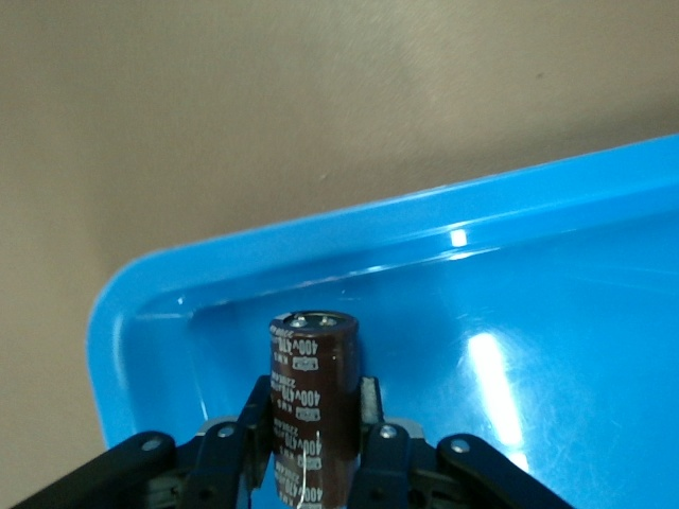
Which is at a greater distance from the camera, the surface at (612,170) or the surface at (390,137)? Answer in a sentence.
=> Comparing how far the surface at (612,170) and the surface at (390,137) are from the camera, the farther is the surface at (390,137).
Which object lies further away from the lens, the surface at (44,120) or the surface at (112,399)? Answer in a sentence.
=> Comparing how far the surface at (44,120) and the surface at (112,399) are from the camera, the farther is the surface at (44,120).
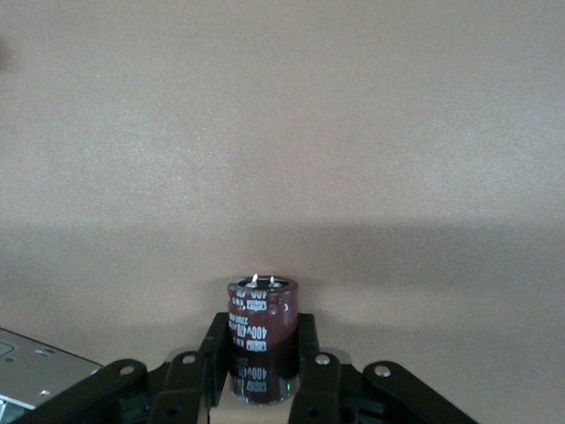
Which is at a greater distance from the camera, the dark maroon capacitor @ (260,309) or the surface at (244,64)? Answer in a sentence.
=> Comparing how far the dark maroon capacitor @ (260,309) and the surface at (244,64) are from the camera, the farther is the surface at (244,64).
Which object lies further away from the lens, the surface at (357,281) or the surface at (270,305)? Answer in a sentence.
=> Comparing how far the surface at (357,281) and the surface at (270,305) are from the camera, the farther is the surface at (357,281).
